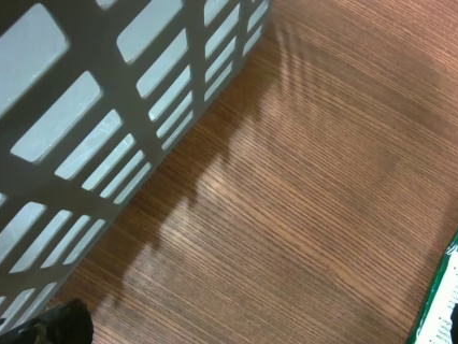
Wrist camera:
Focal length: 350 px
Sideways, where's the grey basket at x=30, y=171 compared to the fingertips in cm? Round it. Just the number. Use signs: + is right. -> -6
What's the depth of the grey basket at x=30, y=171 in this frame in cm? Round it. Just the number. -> 9
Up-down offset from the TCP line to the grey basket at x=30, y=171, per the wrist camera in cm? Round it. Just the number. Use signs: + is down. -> -4
